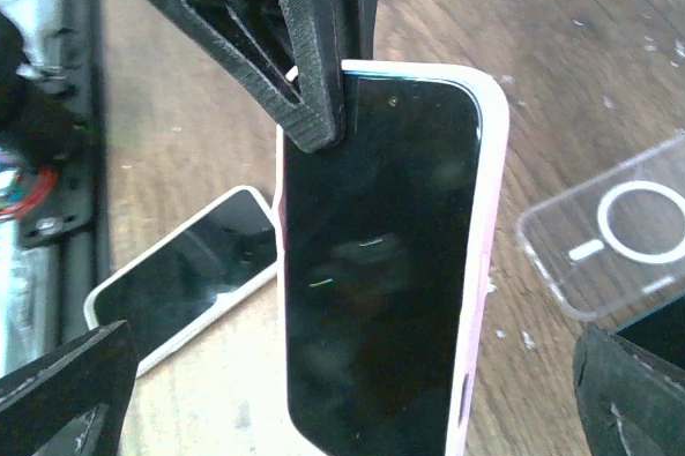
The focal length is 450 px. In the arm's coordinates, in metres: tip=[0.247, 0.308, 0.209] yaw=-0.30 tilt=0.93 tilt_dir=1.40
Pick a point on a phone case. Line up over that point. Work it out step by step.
Phone case: pixel (482, 86)
Going straight down, the gripper lands at: (392, 382)
Gap right in the image ≈ 0.032 m
Gap up in the image ≈ 0.062 m
Image right, in the arm's axes = (cos(yaw), sin(yaw)) = (cos(-0.30), sin(-0.30)) = (0.955, -0.296)
Image up, in the arm's axes = (-sin(yaw), cos(yaw)) = (0.296, 0.955)
Move = gap right × image right + gap up × image up = 0.032 × (0.955, -0.296) + 0.062 × (0.296, 0.955) = (0.049, 0.050) m
Goal = tip + move = (0.247, 0.308) + (0.049, 0.050) = (0.296, 0.358) m
Distance to move = √(0.049² + 0.050²) = 0.070 m
Lined up already (within 0.02 m)? 0.070 ≥ 0.02, so no
